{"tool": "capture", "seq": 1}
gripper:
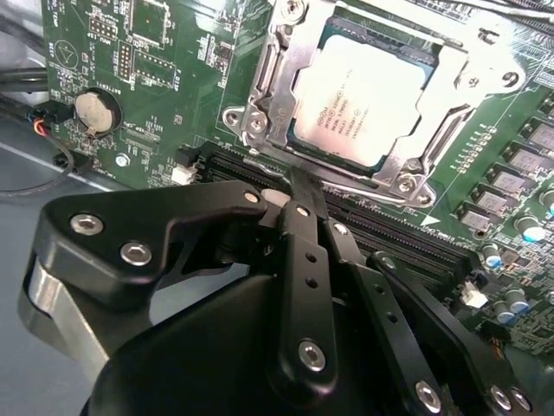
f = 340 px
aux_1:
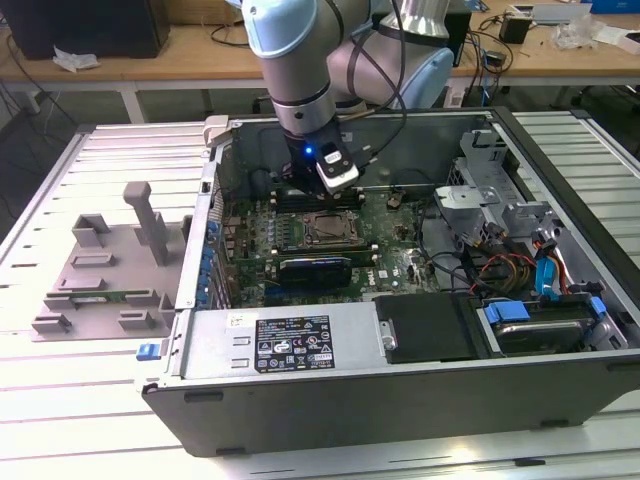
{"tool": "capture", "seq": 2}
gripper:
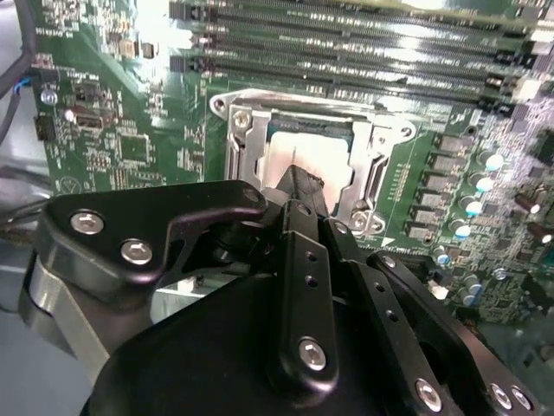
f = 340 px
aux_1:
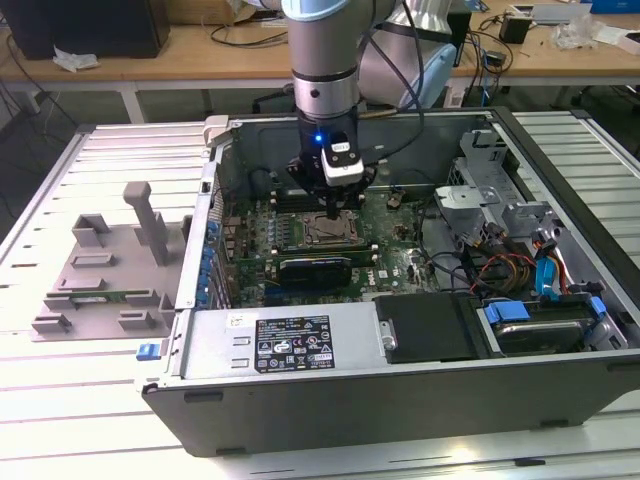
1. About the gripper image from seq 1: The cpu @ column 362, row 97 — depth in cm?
13.2
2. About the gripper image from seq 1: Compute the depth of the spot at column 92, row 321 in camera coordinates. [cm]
6.6
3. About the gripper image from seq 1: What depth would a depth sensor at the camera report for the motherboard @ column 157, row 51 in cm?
14.9
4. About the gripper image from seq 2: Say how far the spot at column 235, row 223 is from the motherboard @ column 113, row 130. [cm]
11.2
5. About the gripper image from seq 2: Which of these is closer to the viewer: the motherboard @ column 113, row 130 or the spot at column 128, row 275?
spot at column 128, row 275
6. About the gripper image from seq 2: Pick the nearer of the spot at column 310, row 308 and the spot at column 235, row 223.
spot at column 310, row 308
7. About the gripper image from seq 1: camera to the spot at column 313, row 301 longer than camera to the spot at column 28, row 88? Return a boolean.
false
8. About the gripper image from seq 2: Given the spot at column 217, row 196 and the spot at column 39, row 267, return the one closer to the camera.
spot at column 39, row 267
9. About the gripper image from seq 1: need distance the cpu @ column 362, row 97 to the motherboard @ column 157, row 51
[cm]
9.1
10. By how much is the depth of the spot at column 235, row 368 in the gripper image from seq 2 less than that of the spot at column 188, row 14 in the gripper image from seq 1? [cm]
7.4
